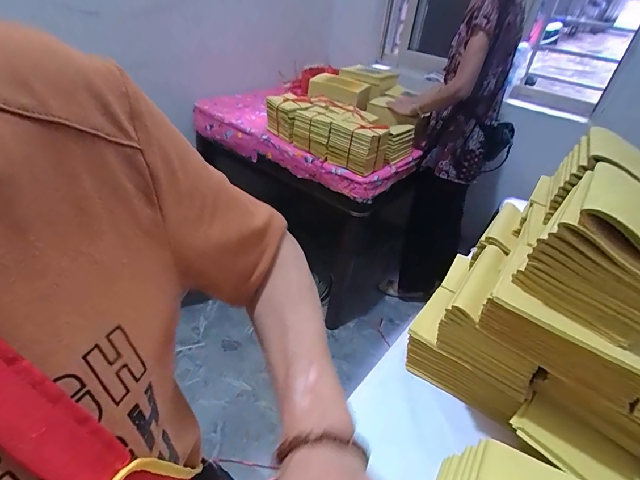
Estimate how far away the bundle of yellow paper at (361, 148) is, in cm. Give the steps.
Opposite edges: (328, 145), (384, 153)
Physical span ≈ 20.2 cm
Apparent span = √((384 - 328)² + (153 - 145)²) = 57 px
Focal length ≈ 360 px
Depth = focal length · physical span / apparent span = 360 · 20.2 / 57 = 127.6 cm
